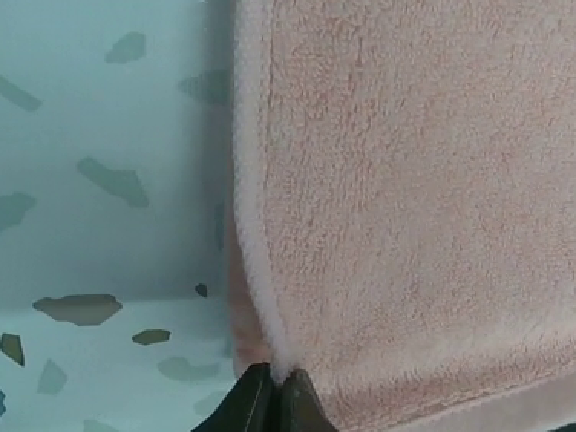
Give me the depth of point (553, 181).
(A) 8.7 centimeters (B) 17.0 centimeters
(B) 17.0 centimeters

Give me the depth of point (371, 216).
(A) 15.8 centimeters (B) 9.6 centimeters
(A) 15.8 centimeters

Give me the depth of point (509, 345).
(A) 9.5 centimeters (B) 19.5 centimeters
(B) 19.5 centimeters

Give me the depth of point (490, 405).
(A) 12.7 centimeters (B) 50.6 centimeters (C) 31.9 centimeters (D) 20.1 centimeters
(D) 20.1 centimeters

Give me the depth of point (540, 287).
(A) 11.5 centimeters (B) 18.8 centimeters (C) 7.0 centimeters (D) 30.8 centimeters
(B) 18.8 centimeters

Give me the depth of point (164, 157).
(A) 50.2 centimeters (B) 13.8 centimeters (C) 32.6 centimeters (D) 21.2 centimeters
(B) 13.8 centimeters

